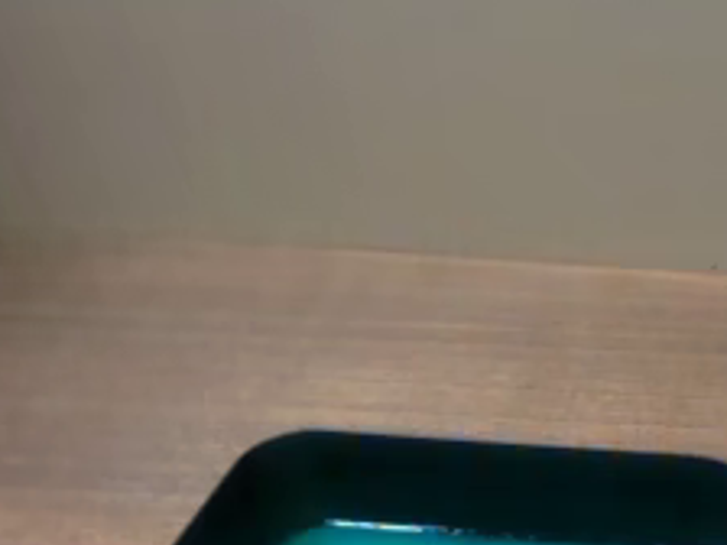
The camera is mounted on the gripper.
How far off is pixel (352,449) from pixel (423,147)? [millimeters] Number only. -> 275
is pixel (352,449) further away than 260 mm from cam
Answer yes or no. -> yes
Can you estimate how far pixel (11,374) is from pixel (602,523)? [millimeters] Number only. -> 317
